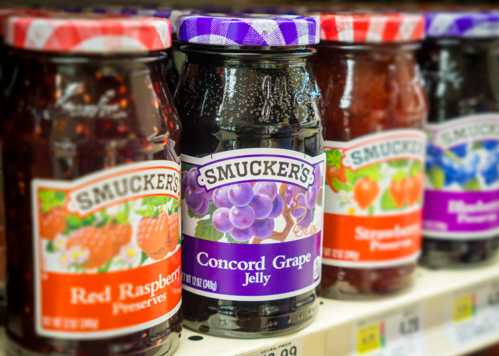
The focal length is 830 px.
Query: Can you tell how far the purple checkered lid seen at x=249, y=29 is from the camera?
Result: 33.6 cm
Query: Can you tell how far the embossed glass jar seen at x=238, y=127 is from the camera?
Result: 34.4 cm
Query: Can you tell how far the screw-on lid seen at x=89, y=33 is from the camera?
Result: 30.0 cm
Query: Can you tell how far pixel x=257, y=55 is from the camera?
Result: 34.5 cm
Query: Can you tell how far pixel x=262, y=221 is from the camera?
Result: 35.1 cm
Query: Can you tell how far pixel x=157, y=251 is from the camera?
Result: 33.1 cm
